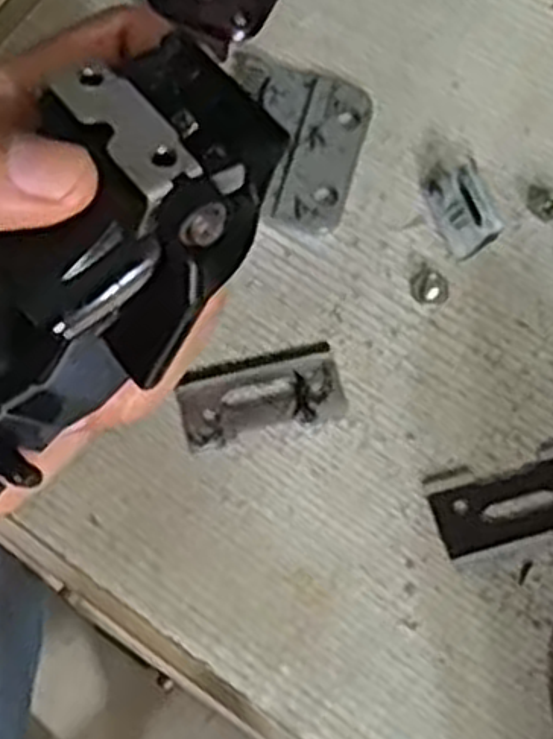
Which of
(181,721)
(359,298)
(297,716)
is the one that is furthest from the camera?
(181,721)

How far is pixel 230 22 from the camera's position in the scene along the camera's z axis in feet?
0.957

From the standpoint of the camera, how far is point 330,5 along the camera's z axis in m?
0.304

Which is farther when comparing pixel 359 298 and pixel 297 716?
pixel 359 298

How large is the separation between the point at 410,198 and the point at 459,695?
0.408 feet

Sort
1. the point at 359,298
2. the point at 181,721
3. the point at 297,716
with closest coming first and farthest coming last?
the point at 297,716, the point at 359,298, the point at 181,721

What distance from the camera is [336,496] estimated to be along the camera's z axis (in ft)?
0.858

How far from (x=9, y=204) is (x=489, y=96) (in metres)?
0.164

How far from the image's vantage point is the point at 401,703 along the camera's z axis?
0.808ft

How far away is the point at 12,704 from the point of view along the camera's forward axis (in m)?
0.623

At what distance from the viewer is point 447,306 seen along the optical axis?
0.276m

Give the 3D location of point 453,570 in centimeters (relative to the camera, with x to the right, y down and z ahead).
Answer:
(4.1, 4.6, 25.5)

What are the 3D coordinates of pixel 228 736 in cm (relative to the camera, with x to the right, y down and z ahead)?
(-4.8, 35.6, 106.0)

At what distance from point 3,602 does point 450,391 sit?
449 millimetres

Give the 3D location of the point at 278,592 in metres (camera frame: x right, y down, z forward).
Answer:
(0.000, 0.052, 0.253)

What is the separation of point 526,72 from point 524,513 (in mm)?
123

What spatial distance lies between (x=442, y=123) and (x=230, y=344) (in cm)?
8.6

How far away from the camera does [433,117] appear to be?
0.965ft

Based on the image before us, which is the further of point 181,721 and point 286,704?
point 181,721

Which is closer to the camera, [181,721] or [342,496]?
[342,496]

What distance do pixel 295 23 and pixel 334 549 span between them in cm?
14.7

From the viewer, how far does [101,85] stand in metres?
0.195

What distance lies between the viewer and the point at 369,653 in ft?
0.819
